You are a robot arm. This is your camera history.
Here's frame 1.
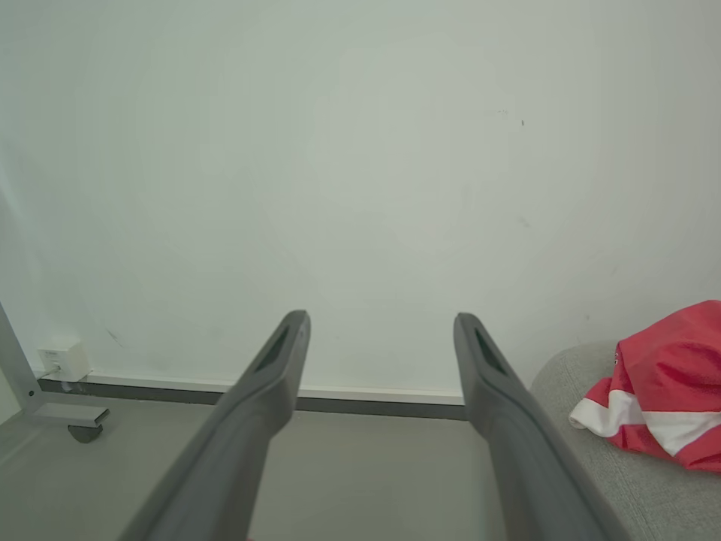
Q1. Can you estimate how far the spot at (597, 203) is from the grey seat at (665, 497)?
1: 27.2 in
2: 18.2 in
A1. 2

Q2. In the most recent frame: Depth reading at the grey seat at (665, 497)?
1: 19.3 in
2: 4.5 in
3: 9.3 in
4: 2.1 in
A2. 3

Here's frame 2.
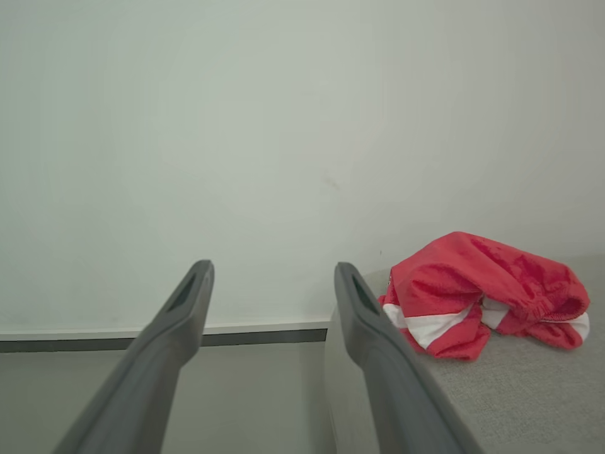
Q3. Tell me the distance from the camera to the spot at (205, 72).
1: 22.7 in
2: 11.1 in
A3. 1

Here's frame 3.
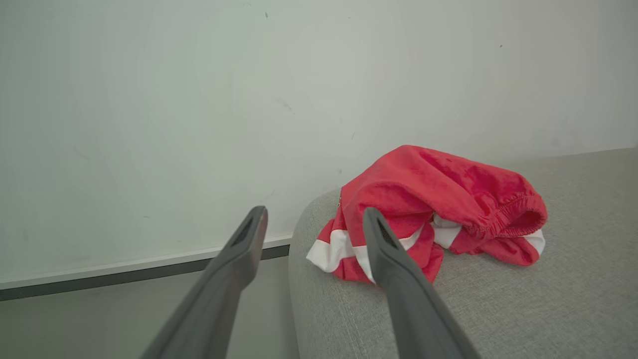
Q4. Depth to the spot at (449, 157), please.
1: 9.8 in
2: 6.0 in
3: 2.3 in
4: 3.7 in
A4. 1

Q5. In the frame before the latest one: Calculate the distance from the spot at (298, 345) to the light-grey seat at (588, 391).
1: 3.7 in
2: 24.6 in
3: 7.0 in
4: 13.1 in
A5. 2

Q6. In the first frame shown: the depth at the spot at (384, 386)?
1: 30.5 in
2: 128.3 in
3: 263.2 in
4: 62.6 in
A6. 1

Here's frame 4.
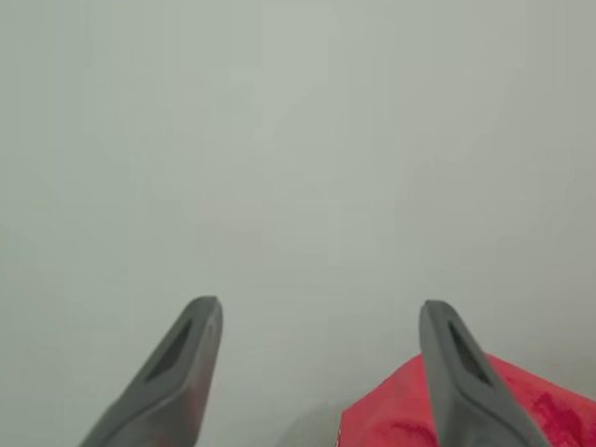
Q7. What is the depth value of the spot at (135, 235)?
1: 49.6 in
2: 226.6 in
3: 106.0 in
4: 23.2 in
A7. 4

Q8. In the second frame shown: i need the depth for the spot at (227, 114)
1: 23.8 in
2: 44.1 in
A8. 1

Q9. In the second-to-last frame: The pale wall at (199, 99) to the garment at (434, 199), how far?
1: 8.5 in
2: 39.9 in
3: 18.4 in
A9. 3

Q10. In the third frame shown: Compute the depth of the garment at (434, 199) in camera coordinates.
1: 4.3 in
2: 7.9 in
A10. 2

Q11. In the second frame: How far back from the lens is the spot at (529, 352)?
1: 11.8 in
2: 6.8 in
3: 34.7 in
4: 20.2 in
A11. 1

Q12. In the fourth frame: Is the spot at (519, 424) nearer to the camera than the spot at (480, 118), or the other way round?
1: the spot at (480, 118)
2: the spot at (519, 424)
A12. 2

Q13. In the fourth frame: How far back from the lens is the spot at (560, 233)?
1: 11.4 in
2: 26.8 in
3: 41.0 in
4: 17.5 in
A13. 2

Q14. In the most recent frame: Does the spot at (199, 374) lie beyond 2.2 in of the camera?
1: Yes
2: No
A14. 1

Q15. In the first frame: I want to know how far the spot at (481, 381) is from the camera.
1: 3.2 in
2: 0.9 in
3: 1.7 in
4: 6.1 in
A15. 1

